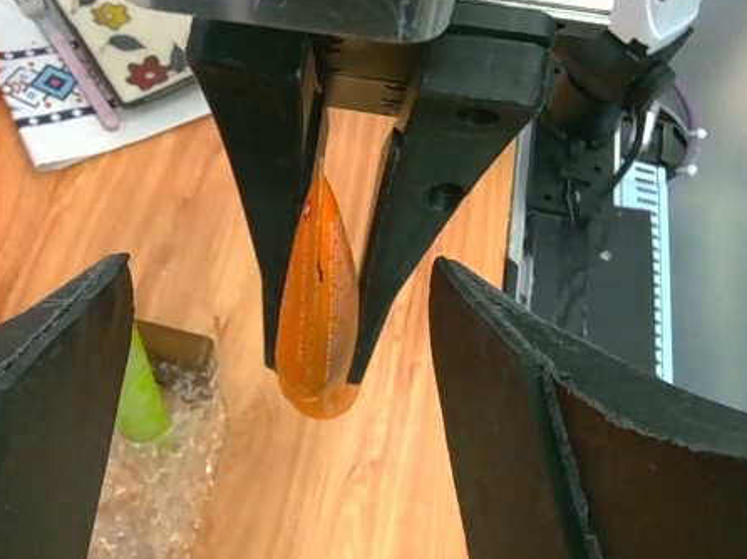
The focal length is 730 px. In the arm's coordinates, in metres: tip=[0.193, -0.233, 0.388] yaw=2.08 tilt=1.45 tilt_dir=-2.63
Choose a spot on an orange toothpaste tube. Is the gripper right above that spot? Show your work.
Orange toothpaste tube: pixel (317, 280)
Where the gripper would land: (279, 272)
Error right in the image ≈ 0.007 m
Error up in the image ≈ -0.003 m
Image right, in the arm's axes = (cos(yaw), sin(yaw)) = (cos(2.08), sin(2.08)) = (-0.487, 0.873)
Image up, in the arm's axes = (-sin(yaw), cos(yaw)) = (-0.873, -0.487)
Move = error right × image right + error up × image up = 0.007 × (-0.487, 0.873) + (-0.003) × (-0.873, -0.487) = (-0.001, 0.008) m
Target = tip + move = (0.193, -0.233) + (-0.001, 0.008) = (0.192, -0.225) m
Distance to move = √((-0.001)² + 0.008²) = 0.008 m
Lined up (within 0.02 m)? 0.008 < 0.02, so yes
